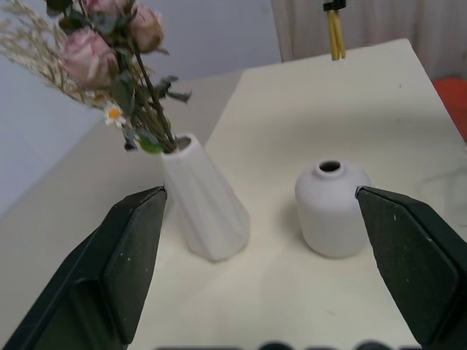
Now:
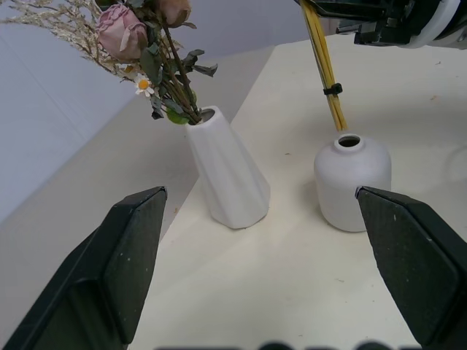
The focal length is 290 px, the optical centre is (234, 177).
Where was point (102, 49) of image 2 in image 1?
[67, 77]
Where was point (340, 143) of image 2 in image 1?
[321, 168]
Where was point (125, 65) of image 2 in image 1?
[93, 94]
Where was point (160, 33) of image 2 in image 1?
[131, 59]
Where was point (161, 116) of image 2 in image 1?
[134, 146]
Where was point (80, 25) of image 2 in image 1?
[42, 51]
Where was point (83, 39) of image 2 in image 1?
[45, 65]
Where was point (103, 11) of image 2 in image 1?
[67, 35]
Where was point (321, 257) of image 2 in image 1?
[307, 286]
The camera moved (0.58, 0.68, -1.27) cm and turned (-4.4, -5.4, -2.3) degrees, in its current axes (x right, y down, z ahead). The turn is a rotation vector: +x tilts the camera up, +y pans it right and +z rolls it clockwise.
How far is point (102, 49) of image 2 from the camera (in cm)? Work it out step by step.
Same point in image 1: (67, 77)
Lens distortion: small
Without the rotation = (67, 77) rotated by (4.4, 5.4, 2.3) degrees = (102, 51)
Disparity in y = 51 - 49 = 2 px, too small to triangulate
Depth ~ 22.4 cm
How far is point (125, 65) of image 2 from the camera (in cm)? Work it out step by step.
Same point in image 1: (93, 94)
Lens distortion: small
Without the rotation = (93, 94) rotated by (4.4, 5.4, 2.3) degrees = (126, 68)
Disparity in y = 68 - 65 = 3 px, too small to triangulate
Depth ~ 24.6 cm
